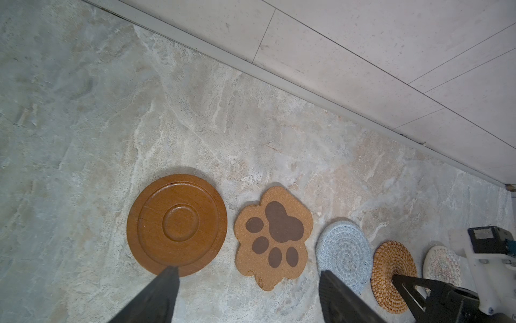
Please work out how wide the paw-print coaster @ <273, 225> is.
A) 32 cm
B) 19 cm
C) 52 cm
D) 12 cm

D) 12 cm

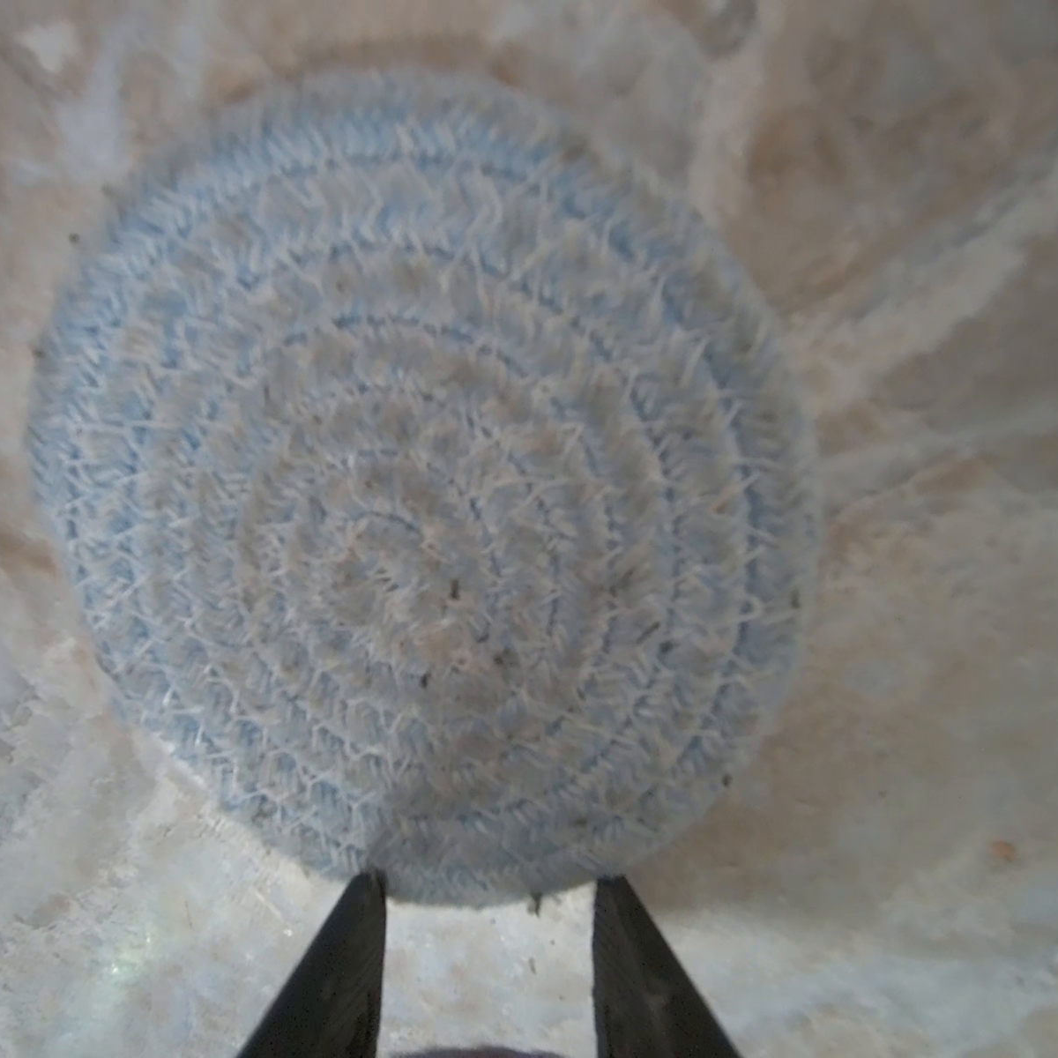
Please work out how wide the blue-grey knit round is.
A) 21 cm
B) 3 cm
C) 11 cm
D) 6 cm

C) 11 cm

